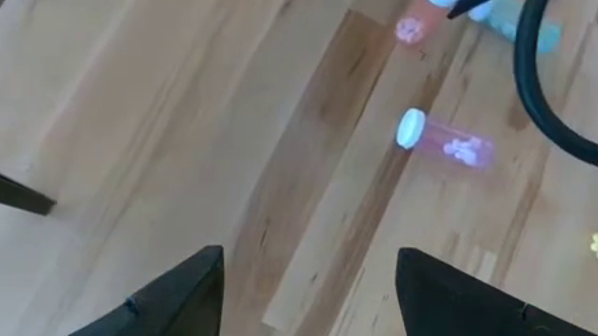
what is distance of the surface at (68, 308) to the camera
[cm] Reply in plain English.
The distance between the lens and the surface at (68, 308) is 26.3 centimeters.
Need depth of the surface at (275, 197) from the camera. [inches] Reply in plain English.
From the viewpoint of this photo, the surface at (275, 197) is 11.8 inches away.
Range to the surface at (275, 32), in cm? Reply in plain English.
The distance from the camera to the surface at (275, 32) is 32.4 centimeters.
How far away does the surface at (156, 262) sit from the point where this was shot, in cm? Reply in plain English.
Along the camera's viewing axis, the surface at (156, 262) is 27.7 centimeters out.
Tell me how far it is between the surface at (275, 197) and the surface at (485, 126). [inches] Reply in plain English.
The segment joining the surface at (275, 197) and the surface at (485, 126) has a length of 6.6 inches.
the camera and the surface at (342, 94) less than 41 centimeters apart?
Yes.
